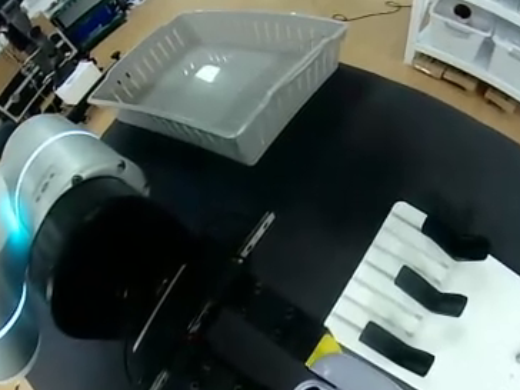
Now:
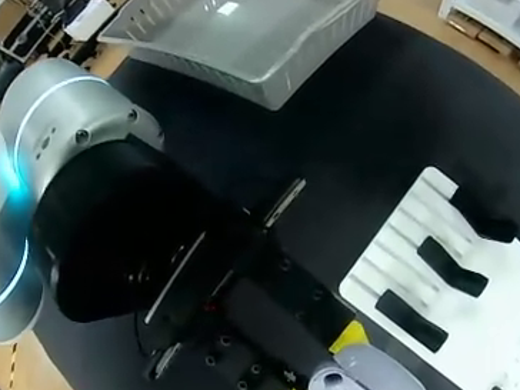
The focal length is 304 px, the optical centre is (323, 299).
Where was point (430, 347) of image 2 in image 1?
[418, 372]
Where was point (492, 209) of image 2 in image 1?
[462, 231]
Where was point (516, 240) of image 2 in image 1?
[490, 257]
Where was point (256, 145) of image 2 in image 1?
[236, 198]
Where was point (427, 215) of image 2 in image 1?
[400, 246]
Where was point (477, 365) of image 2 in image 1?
[471, 385]
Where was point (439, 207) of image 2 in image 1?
[411, 238]
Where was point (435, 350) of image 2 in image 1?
[423, 374]
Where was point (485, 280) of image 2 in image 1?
[464, 299]
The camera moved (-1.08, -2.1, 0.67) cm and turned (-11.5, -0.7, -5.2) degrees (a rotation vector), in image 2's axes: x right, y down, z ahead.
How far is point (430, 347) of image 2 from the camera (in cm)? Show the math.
Same point in image 1: (418, 372)
Lens distortion: too large to triangulate
Depth by eye ≈ 23.7 cm
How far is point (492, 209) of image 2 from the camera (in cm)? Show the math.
Same point in image 1: (462, 231)
Lens distortion: too large to triangulate
Depth by eye ≈ 26.8 cm
